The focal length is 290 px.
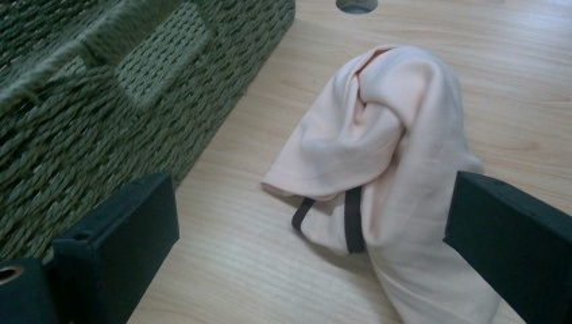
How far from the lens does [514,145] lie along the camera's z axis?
0.227 meters

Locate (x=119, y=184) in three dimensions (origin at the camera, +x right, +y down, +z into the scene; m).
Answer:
(-0.098, 0.013, 0.173)

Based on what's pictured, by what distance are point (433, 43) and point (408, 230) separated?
0.237 m

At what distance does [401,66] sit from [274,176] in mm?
109

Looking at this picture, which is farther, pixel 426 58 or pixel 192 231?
pixel 192 231

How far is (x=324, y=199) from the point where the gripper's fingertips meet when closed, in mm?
83

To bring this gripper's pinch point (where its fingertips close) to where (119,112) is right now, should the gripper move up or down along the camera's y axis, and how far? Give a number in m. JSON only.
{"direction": "up", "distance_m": 0.033}

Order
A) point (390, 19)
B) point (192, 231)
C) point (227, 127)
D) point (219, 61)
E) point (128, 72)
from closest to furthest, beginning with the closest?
point (128, 72) → point (192, 231) → point (219, 61) → point (227, 127) → point (390, 19)

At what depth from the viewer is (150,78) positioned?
17.1 cm

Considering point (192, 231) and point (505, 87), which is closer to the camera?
point (192, 231)

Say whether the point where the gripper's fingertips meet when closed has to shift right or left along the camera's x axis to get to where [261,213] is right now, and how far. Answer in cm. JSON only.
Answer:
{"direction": "left", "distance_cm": 2.6}

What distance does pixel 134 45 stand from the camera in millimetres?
154

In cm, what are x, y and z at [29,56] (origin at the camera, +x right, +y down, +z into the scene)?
(-28.4, -11.7, 32.3)

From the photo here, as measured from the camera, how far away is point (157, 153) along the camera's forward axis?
0.194 metres

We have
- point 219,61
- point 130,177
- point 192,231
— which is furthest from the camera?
point 219,61

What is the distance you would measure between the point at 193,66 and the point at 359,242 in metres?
0.158

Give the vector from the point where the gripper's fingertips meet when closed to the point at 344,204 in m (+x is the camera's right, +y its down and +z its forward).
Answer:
(0.027, 0.019, 0.065)

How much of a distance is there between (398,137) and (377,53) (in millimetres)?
90

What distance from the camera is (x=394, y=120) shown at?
0.525ft

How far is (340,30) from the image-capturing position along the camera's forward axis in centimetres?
32.1

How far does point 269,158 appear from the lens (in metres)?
0.234

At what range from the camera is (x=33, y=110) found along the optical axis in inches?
4.74

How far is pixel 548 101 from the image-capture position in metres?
0.248

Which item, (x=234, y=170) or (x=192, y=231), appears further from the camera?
(x=234, y=170)

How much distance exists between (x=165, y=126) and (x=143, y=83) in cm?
3.4

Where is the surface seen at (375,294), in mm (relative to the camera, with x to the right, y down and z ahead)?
(55, 81, 176)
